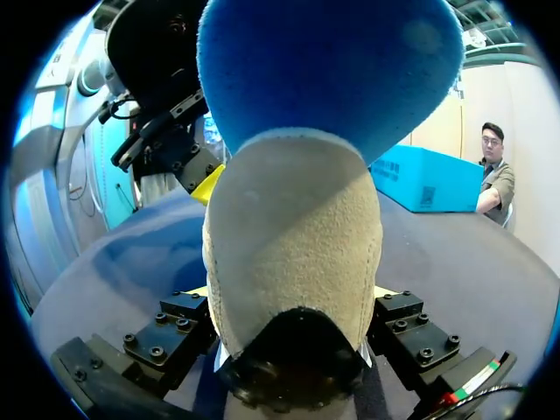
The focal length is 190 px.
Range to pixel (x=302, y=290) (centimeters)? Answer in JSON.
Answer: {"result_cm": 5.3}
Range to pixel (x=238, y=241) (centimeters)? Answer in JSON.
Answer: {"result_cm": 5.5}
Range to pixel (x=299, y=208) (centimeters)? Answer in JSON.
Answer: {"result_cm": 5.3}
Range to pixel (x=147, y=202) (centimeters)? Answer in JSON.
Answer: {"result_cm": 90.4}
